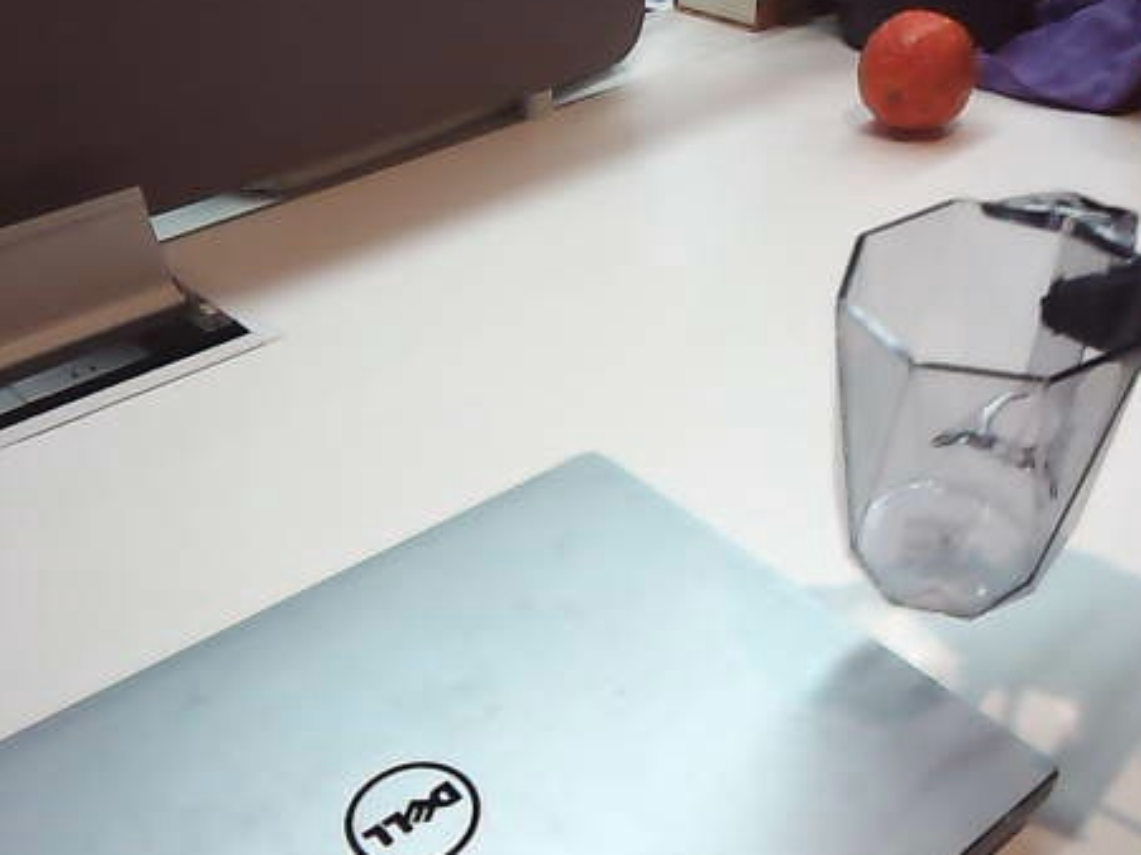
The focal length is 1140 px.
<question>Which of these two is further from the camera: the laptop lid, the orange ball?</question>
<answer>the orange ball</answer>
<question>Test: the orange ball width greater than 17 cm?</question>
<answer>no</answer>
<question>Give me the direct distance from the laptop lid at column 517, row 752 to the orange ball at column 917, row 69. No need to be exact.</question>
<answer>approximately 59 cm</answer>
